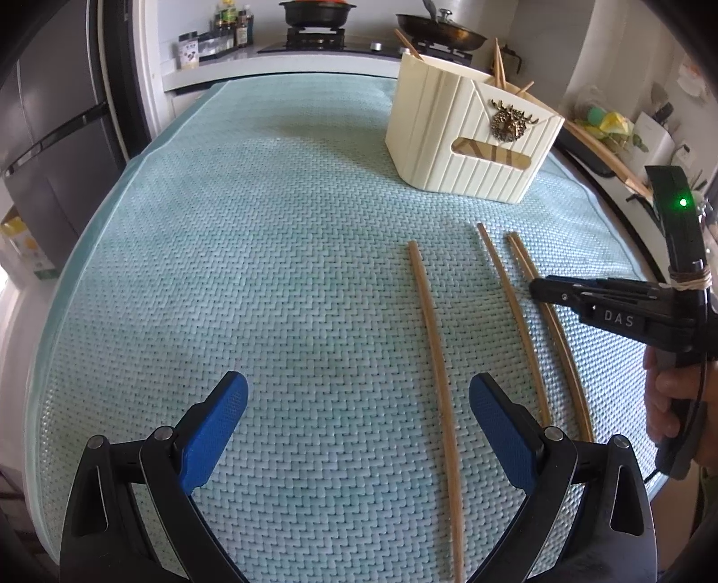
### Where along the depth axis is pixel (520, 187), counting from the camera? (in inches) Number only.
10.0

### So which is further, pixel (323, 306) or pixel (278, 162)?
pixel (278, 162)

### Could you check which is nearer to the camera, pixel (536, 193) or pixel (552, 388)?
pixel (552, 388)

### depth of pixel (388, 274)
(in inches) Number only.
7.6

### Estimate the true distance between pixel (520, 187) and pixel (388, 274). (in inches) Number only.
8.0

